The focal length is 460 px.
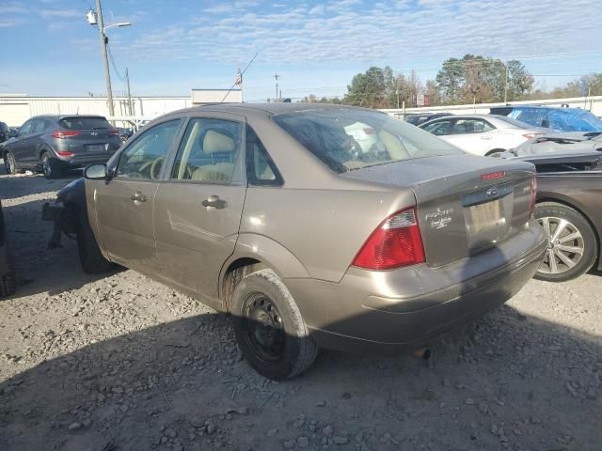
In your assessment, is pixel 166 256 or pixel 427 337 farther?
pixel 166 256

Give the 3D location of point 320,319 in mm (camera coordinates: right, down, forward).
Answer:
(104, 510, 2482)

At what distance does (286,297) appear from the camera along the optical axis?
263 cm

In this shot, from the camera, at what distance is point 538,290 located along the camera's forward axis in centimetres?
409

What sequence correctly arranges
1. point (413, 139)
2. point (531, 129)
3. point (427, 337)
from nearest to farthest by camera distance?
1. point (427, 337)
2. point (413, 139)
3. point (531, 129)

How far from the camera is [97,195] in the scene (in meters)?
4.26

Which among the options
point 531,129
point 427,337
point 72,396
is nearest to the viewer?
point 427,337

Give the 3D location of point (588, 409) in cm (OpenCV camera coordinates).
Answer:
(158, 101, 253)

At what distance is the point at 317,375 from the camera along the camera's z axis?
116 inches

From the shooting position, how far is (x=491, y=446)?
7.50ft

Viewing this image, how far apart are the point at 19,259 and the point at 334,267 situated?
15.6 feet

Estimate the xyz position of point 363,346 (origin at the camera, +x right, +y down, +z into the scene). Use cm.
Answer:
(32, 63, 239)

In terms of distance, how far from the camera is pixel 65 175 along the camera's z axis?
13188 millimetres

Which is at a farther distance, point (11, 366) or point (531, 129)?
point (531, 129)

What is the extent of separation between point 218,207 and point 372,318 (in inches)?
48.9

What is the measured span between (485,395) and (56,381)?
268cm

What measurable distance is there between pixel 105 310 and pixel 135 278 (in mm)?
786

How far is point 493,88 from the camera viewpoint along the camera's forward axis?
60781 millimetres

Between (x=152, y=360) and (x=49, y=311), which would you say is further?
(x=49, y=311)

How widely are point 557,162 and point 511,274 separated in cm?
227

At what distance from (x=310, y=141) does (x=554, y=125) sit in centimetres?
1357

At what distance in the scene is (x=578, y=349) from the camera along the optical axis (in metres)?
3.10

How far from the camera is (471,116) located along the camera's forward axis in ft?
35.3
